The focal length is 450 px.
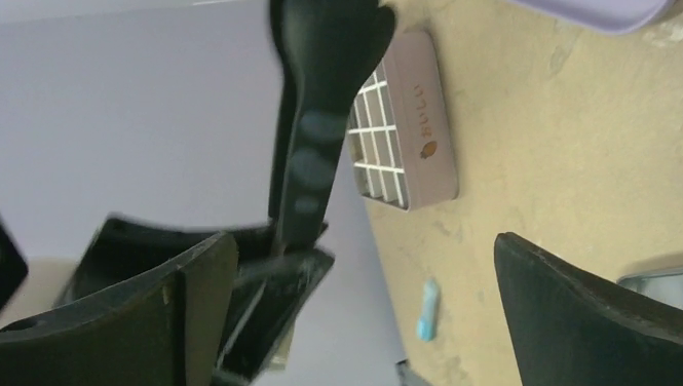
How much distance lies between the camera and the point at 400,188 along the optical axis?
1.597 feet

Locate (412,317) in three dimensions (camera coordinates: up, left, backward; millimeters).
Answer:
(-201, -115, -713)

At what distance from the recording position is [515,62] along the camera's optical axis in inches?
13.05

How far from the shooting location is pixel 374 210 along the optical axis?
0.769 m

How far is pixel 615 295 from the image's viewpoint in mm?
87

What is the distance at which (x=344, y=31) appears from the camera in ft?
0.571

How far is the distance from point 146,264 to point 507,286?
0.620ft

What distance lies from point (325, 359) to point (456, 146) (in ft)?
1.738

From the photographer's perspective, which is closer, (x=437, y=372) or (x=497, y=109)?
(x=497, y=109)

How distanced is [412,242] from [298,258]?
0.428 meters

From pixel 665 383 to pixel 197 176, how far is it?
2.597ft

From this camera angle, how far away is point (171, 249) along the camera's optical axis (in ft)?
0.807

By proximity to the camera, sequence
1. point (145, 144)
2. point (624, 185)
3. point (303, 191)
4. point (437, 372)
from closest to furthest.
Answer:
point (303, 191) < point (624, 185) < point (437, 372) < point (145, 144)

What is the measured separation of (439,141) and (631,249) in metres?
0.219

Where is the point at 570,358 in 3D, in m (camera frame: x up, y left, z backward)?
(-0.035, -0.048, -0.089)

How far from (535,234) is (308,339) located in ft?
1.815

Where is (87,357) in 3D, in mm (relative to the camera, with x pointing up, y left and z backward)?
(-26, 40, -72)

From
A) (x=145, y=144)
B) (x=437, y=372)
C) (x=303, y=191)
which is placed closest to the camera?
(x=303, y=191)

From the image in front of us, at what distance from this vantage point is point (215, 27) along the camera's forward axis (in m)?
0.818

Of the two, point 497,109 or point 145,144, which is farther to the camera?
point 145,144

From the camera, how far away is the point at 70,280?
0.228 m

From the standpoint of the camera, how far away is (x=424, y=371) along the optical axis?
721 millimetres
